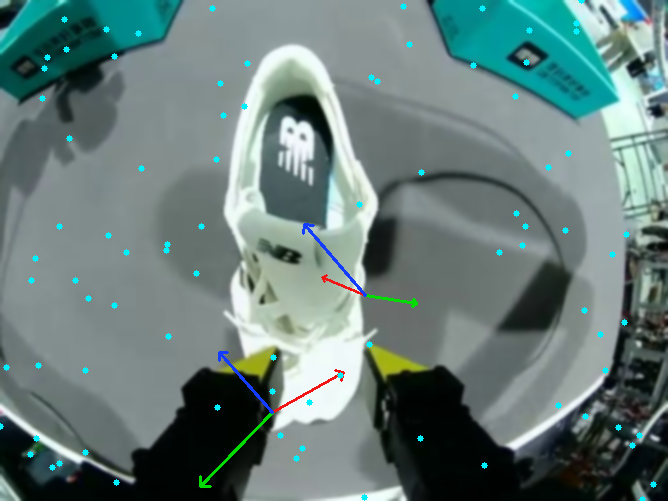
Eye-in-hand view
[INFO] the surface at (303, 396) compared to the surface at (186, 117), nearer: The surface at (303, 396)
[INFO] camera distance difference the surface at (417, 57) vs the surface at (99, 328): 0.07m
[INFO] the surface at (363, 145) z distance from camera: 0.26m
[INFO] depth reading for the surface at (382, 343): 0.26m
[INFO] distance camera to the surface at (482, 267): 0.28m
